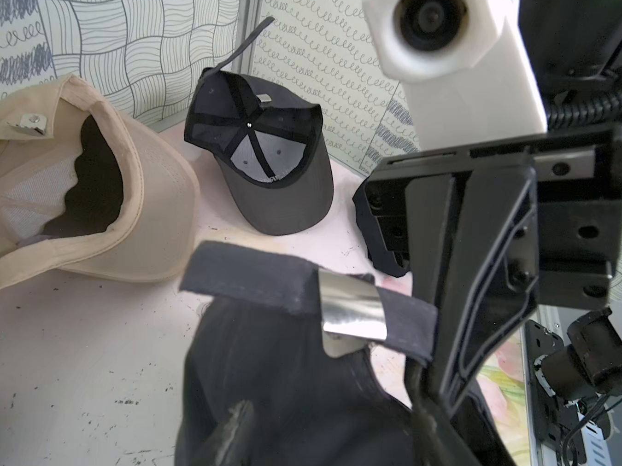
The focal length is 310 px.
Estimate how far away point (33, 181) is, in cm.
36.4
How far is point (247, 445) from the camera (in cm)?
9.1
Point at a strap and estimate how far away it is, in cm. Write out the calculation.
Location: (266, 22)
Edge pixels: (207, 76), (274, 17)
Apparent size = √((274 − 207)² + (76 − 17)²) = 89 px
Physical size ≈ 12.7 cm
Distance = focal length × physical size / apparent size = 310 × 12.7 / 89 = 44.2 cm
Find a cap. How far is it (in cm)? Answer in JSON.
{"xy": [61, 189], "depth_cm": 37.9}
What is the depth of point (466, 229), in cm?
11.0
